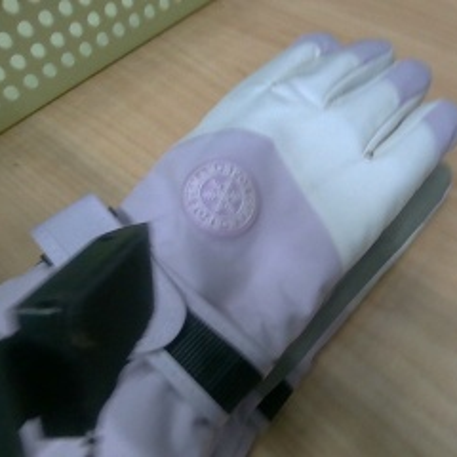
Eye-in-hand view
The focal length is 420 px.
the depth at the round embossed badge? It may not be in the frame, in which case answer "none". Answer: 151 millimetres.
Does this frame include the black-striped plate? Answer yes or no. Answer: No.
